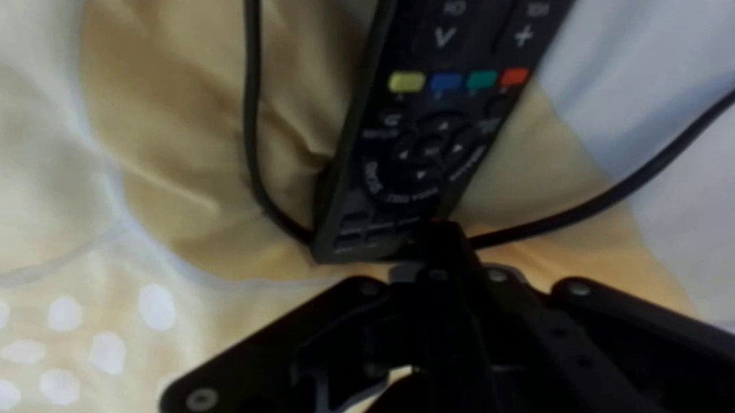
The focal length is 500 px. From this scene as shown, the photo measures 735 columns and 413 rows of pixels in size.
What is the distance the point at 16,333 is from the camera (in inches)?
5.91

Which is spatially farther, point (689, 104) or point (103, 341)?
point (103, 341)

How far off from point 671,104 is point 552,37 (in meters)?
0.038

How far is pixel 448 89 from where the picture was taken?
0.364 feet

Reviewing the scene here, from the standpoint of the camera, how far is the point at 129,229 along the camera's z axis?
135mm

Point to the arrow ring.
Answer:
(429, 150)

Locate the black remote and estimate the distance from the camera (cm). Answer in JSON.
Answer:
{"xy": [434, 108], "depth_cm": 11.4}

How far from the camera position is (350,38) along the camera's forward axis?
11.4 cm

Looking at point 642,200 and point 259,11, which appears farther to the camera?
point 642,200

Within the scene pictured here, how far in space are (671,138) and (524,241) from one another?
0.046 metres

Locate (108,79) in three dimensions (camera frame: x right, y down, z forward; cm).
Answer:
(-6.2, -3.0, 11.5)

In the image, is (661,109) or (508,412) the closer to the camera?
(508,412)

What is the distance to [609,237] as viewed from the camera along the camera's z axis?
0.144m

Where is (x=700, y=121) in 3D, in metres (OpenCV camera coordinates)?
(0.081, -0.021, 0.125)

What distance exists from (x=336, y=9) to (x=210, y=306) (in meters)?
0.093

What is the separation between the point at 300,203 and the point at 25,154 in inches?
2.80

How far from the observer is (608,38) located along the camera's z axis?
0.116m

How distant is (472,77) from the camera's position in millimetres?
111

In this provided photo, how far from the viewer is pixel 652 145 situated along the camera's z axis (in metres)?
0.128

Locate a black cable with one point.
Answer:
(250, 92)
